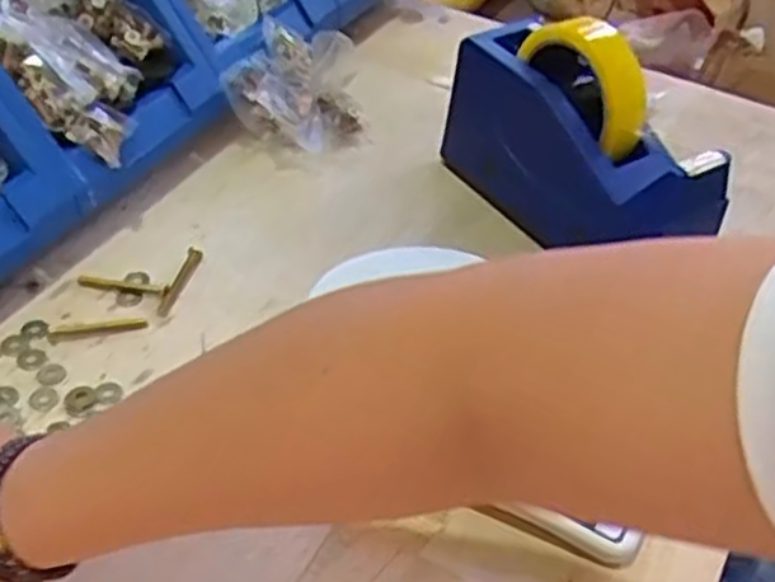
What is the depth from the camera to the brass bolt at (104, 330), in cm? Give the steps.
Edges: (46, 335), (147, 321)
True size across the line of sight ≈ 6.1 cm
Size in the image = sqrt((147 - 46)^2 + (335 - 321)^2) = 102 px
Focal length ≈ 910 px
Depth = focal length * true size / size in the image = 910 * 6.1 / 102 = 54.4 cm
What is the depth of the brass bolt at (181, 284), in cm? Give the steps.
Edges: (198, 249), (159, 316)
True size across the line of sight ≈ 5.0 cm
Size in the image = sqrt((198 - 159)^2 + (316 - 249)^2) = 78 px
Depth = focal length * true size / size in the image = 910 * 5.0 / 78 = 58.3 cm
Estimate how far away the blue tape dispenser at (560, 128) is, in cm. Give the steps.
Edges: (440, 155), (729, 155)
True size across the line of sight ≈ 18.9 cm
Size in the image = 729 - 440 = 289 px
Depth = focal length * true size / size in the image = 910 * 18.9 / 289 = 59.5 cm
